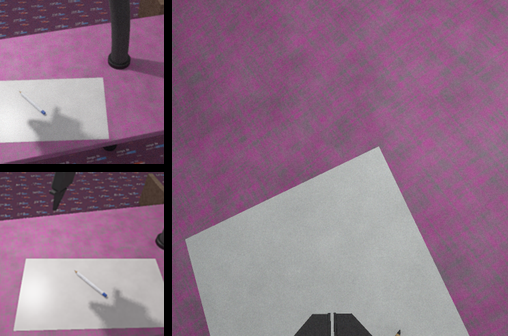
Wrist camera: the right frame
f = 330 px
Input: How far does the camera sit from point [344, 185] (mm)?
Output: Point [344, 185] sits about 365 millimetres away.
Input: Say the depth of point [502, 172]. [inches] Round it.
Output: Roughly 13 inches.
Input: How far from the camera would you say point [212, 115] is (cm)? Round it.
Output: The depth is 43 centimetres.
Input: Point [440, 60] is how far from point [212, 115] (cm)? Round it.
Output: My estimate is 29 centimetres.
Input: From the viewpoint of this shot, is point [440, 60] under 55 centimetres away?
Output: Yes.
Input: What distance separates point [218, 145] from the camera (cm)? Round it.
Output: About 42 centimetres from the camera.
